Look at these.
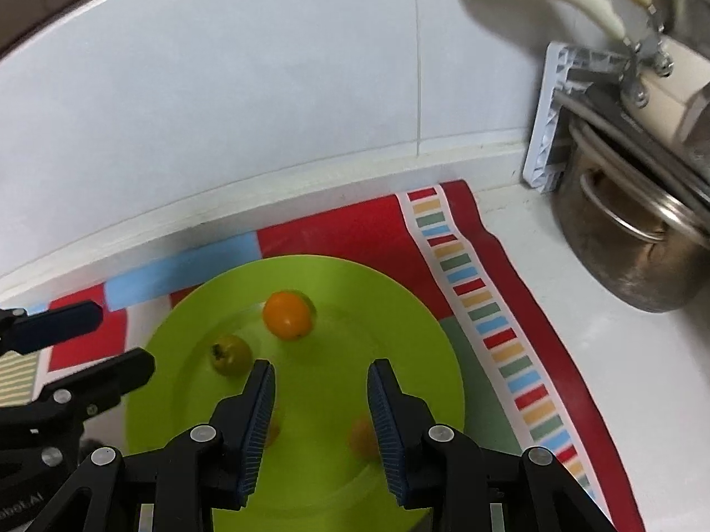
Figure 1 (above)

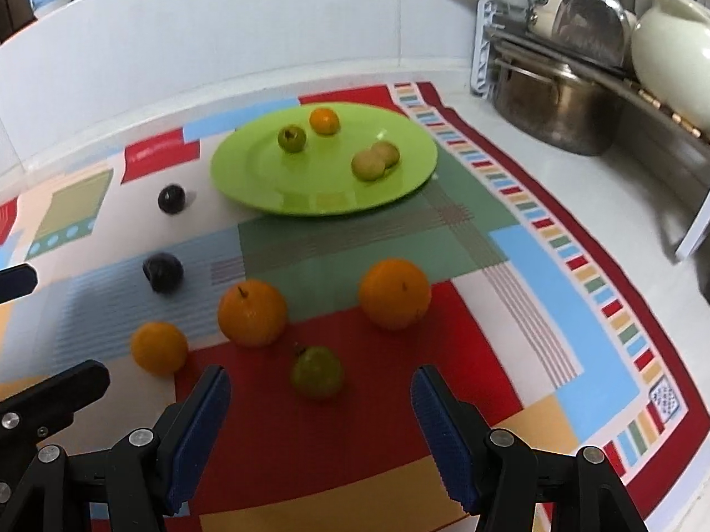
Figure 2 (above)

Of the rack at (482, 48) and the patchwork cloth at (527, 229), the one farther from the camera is the rack.
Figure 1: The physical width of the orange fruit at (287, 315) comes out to 3.5cm.
